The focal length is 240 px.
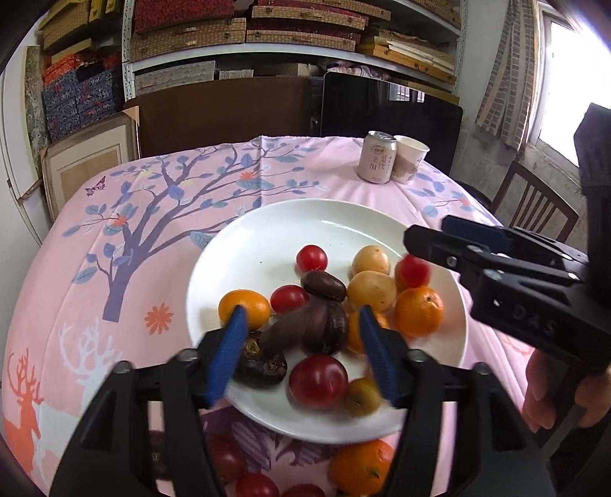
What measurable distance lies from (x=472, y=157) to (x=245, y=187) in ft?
5.145

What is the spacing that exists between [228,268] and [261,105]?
0.986 meters

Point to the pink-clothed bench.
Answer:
[115, 268]

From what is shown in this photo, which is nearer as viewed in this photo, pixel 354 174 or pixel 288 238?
pixel 288 238

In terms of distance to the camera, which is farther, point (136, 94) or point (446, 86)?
point (446, 86)

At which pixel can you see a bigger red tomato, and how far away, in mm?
[318,380], 129 mm

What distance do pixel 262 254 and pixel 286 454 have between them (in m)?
0.190

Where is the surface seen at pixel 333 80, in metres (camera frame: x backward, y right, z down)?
(-0.848, 0.139, -0.771)

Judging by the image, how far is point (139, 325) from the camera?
0.178 meters

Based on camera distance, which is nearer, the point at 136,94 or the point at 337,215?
the point at 337,215

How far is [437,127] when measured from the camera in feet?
3.606

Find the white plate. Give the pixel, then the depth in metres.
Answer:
(267, 222), 0.262 metres

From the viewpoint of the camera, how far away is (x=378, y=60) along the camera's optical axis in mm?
896

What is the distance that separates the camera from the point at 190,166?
1.324 ft

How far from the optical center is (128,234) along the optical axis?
10.30 inches

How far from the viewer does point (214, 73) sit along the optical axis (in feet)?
2.634

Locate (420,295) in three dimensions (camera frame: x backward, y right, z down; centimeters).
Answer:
(-17.7, 9.9, 3.6)

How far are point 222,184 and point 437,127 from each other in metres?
1.362

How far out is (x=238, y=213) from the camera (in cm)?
31.3

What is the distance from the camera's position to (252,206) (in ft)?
1.081

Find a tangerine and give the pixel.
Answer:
(419, 312)
